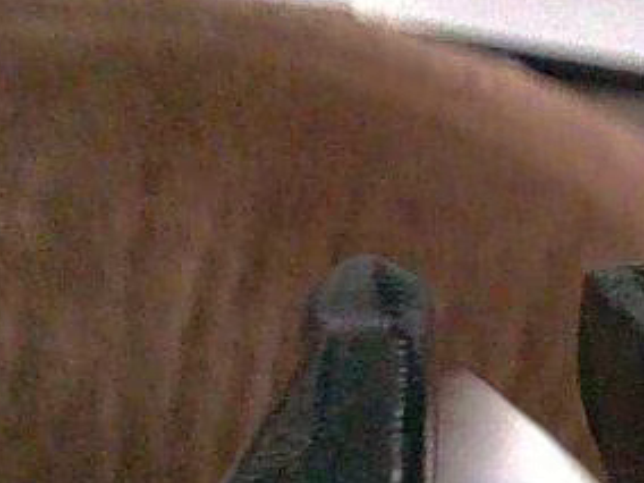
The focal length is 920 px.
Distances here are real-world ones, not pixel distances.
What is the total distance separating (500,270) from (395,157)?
0.277 feet

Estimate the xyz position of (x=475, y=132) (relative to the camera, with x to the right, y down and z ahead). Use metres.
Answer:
(0.080, -0.056, 0.471)

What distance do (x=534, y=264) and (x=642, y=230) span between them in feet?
0.18

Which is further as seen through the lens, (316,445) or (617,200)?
(617,200)

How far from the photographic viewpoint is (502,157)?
45.5 centimetres

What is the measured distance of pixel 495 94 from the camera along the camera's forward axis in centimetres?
46.5

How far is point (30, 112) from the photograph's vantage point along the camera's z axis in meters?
0.53

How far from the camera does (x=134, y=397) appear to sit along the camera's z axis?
0.51 metres

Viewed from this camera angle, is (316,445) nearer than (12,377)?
Yes

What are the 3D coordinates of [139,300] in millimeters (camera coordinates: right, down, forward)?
(-96, 32, 512)

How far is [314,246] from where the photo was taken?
486 millimetres

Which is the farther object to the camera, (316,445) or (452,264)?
(452,264)

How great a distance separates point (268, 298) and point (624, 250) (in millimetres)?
186

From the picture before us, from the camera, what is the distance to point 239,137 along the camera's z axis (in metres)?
0.51

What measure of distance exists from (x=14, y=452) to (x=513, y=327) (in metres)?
0.29

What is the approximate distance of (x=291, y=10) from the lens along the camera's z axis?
50.4 centimetres

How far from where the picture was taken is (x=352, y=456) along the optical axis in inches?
2.49

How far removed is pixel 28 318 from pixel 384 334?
48.3cm

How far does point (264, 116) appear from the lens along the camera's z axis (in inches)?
20.11

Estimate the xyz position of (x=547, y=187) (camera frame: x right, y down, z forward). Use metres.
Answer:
(0.111, -0.026, 0.440)

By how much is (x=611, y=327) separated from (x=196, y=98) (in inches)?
17.97
